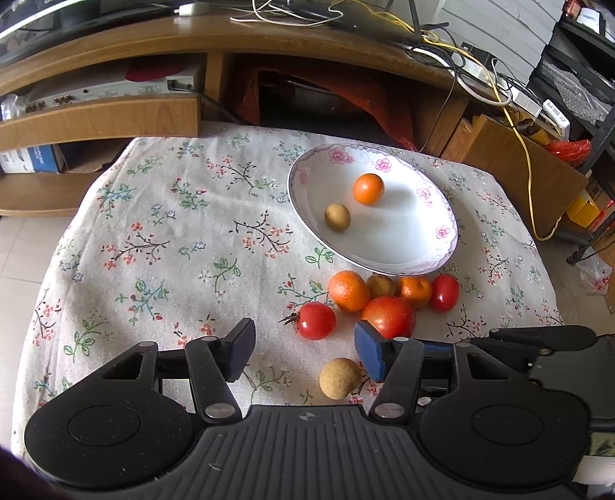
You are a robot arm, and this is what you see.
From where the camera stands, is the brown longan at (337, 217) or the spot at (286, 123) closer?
the brown longan at (337, 217)
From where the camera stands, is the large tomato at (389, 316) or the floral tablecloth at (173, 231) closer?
the large tomato
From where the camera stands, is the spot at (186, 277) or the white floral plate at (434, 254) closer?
the spot at (186, 277)
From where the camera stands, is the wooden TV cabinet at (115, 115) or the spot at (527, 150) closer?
the wooden TV cabinet at (115, 115)
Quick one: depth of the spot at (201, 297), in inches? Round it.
8 in
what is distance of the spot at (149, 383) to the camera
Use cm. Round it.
7 cm
